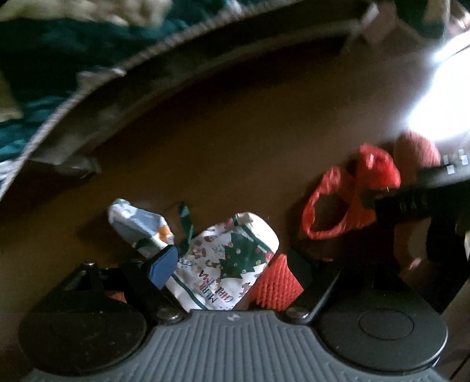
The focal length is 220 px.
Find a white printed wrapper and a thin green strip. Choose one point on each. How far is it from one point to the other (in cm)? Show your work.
White printed wrapper: at (224, 260), depth ≈ 27.4 cm
Thin green strip: at (181, 284), depth ≈ 27.9 cm
Difference across the image ≈ 7.1 cm
Depth difference = 27.9 - 27.4 = 0.5 cm
Total distance = sqrt(difference across the image^2 + depth difference^2) = sqrt(7.1^2 + 0.5^2) = 7.1 cm
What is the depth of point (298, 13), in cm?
21.0
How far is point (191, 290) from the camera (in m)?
0.277
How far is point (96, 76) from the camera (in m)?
0.146
